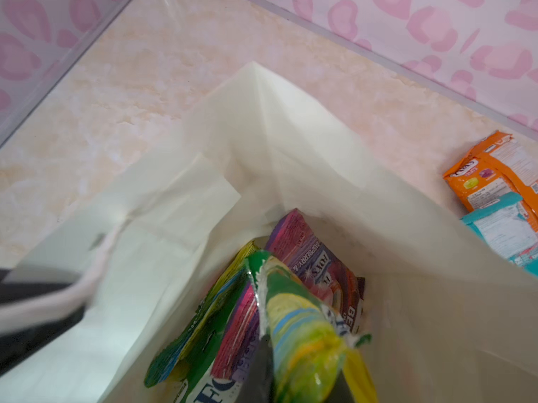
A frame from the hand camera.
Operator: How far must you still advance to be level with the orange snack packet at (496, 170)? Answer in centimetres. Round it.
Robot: 25
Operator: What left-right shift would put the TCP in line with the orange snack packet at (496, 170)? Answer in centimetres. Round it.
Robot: 28 to the right
